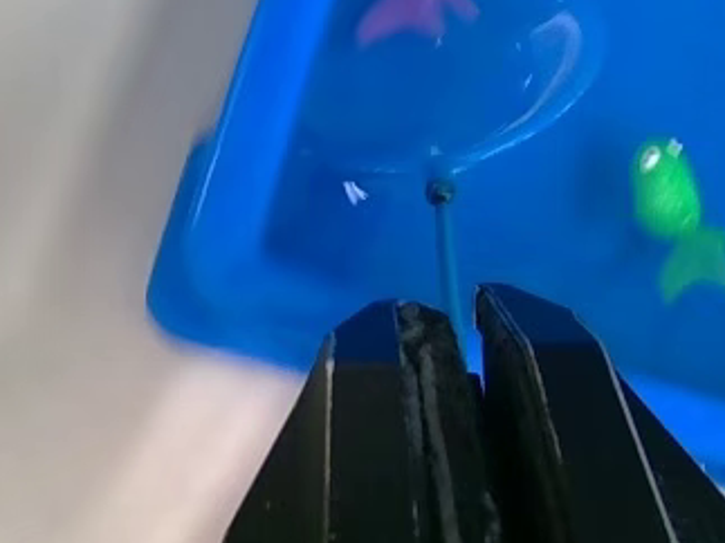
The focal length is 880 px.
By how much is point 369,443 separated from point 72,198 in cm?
12.3

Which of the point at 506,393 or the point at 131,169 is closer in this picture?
the point at 506,393

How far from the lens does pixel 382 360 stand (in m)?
0.07

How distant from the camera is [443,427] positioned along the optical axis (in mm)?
69

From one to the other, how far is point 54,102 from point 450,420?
0.13 metres

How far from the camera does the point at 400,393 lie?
0.229 ft

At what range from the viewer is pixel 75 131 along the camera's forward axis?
173 mm

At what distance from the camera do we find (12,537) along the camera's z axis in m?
0.16

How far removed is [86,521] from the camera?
6.44 inches

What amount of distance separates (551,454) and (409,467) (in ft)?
0.03

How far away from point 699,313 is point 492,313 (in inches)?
5.29

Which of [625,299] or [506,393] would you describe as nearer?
[506,393]

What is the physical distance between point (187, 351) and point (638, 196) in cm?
10.5

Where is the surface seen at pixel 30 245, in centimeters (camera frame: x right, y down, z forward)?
(-6.3, -0.5, 16.8)

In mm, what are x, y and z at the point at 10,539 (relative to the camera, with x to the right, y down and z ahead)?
(-63, 48, 160)

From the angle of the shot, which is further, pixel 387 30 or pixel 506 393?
pixel 387 30

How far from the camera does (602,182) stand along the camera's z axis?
0.20 meters

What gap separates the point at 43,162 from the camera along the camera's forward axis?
0.17 m

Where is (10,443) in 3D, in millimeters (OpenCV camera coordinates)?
(-64, 31, 163)

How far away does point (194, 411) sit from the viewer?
0.17 m

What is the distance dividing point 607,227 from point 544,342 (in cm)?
13.0
